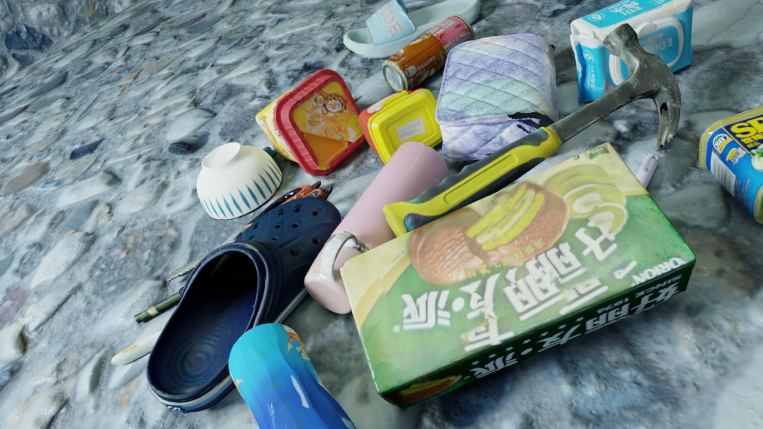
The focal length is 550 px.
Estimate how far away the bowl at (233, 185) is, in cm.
74.6
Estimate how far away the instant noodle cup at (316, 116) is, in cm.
74.7
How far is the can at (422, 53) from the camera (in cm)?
82.9
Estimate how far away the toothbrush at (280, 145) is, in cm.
83.3
